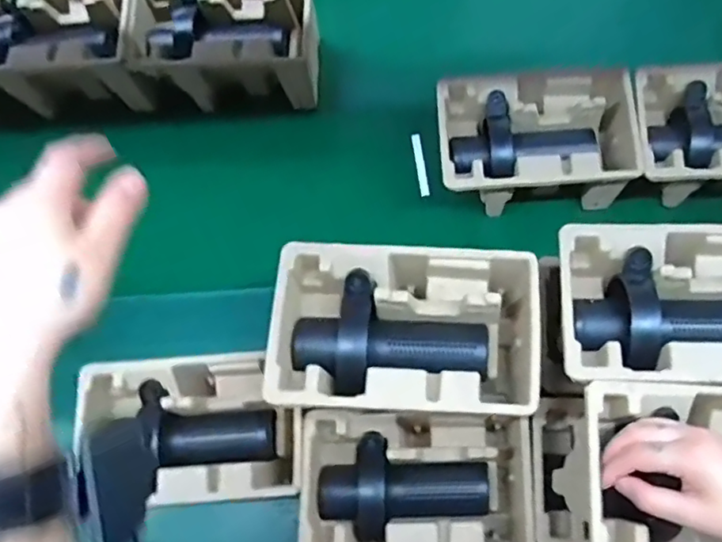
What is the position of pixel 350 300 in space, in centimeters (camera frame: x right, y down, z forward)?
(-0.6, 2.8, 51.2)

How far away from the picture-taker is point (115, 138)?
939 mm

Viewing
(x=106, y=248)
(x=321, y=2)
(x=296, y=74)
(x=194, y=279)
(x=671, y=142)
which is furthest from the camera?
(x=194, y=279)

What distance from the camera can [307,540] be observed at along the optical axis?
535 millimetres

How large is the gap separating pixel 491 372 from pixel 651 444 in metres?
0.155

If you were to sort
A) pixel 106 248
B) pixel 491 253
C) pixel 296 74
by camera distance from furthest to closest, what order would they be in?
pixel 296 74, pixel 491 253, pixel 106 248

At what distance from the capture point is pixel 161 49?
78.4 centimetres

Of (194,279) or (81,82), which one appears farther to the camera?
(194,279)

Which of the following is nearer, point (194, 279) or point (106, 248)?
point (106, 248)

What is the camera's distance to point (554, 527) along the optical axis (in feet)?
1.774

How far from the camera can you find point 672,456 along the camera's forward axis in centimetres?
37.9

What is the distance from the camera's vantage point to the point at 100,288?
33.1cm

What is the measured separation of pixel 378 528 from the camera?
0.547 meters

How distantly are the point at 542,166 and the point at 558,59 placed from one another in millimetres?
454

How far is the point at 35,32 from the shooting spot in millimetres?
858

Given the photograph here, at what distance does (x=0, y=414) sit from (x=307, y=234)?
2.458 ft

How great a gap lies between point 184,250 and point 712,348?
79.5cm

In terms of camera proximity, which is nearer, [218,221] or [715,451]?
[715,451]

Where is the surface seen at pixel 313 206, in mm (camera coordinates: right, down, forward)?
(-72, -102, 1012)

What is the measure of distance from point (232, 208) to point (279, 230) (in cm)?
8.2

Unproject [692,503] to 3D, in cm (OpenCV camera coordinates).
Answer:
(23.4, 16.3, 37.1)

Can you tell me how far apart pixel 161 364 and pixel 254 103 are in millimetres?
457

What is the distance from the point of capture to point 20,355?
11.90 inches
